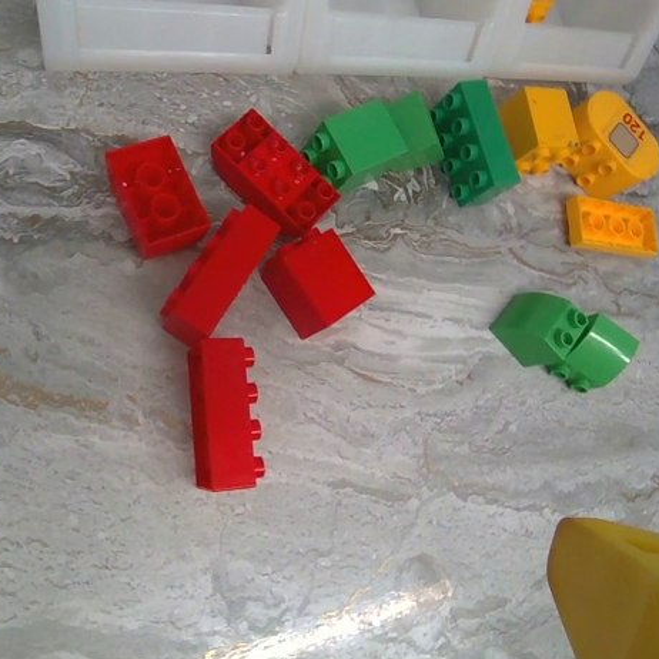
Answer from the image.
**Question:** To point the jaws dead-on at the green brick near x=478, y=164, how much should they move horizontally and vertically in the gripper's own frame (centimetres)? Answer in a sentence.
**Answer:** The alignment correction needed for the green brick near x=478, y=164 in the tool frame is 11.8 cm to the right and 2.8 cm up.

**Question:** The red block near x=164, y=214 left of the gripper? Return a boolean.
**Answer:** true

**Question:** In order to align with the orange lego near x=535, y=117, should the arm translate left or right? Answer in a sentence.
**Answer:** Relative to my fingers, the orange lego near x=535, y=117 is on my right.

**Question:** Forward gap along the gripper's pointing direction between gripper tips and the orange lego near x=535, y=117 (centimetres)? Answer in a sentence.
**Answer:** The forward offset of the orange lego near x=535, y=117 from the gripper's fingertips along the gripper's axis is 28.0 cm.

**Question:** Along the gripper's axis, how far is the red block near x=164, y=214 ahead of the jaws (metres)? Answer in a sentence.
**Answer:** The gripper's remaining advance to be level with the red block near x=164, y=214 is 0.189 m.

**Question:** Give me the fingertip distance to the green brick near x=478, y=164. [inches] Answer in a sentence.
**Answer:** From the fingertips, the distance to the green brick near x=478, y=164 comes to 11.1 in.

